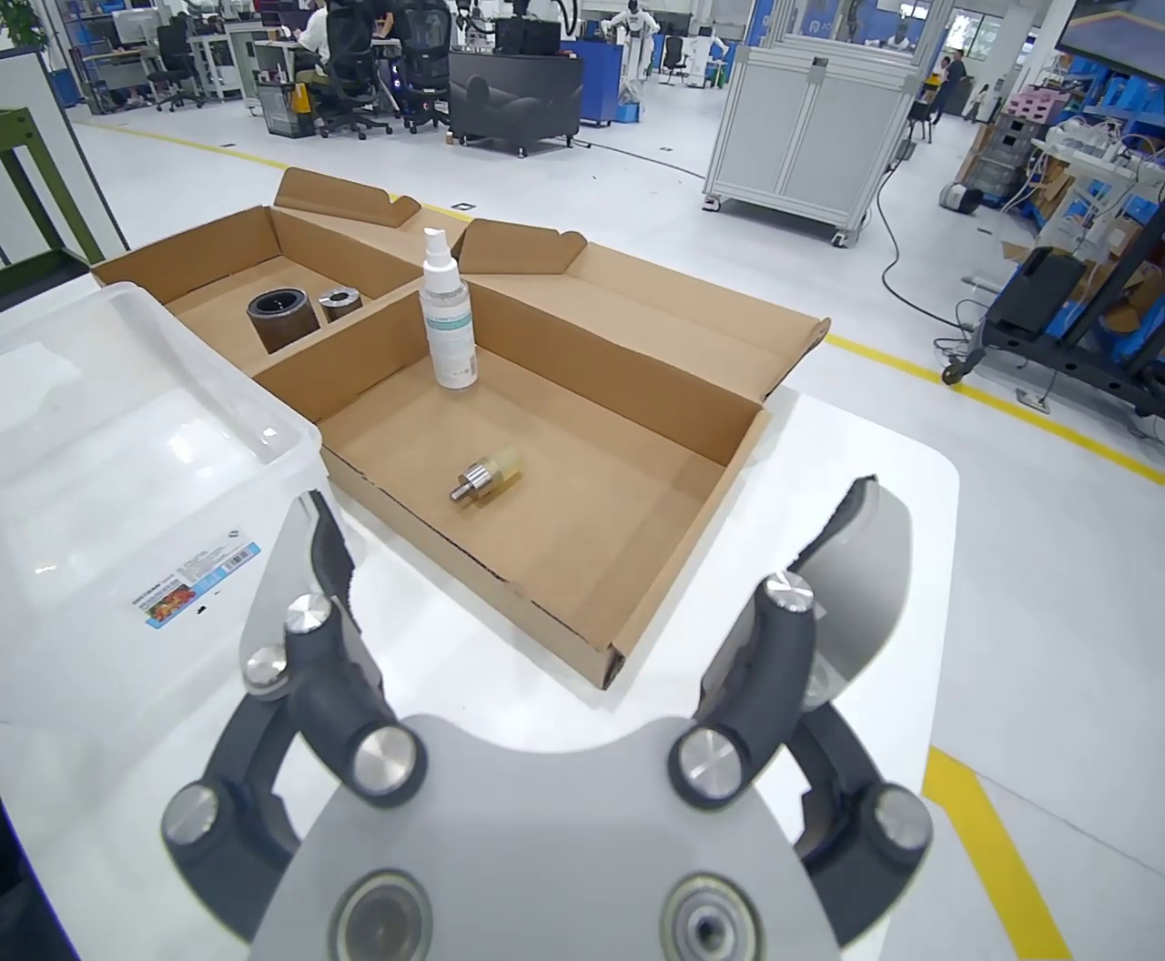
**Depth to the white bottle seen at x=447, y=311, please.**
35 cm

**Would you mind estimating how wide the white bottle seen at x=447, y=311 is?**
4 cm

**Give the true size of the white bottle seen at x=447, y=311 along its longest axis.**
14 cm

